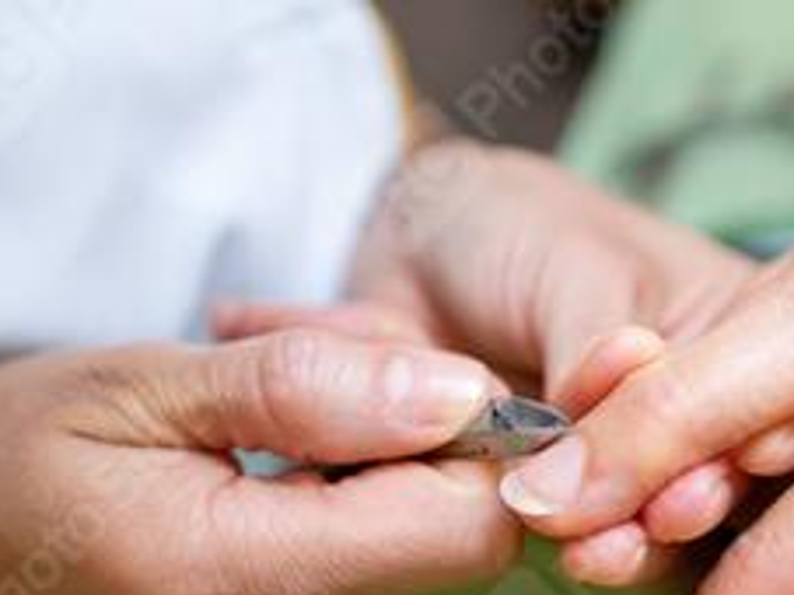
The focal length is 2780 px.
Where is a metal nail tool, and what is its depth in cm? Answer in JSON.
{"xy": [508, 432], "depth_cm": 42.3}
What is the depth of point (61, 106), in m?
0.500
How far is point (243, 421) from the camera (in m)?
0.437
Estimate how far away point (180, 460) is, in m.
0.446
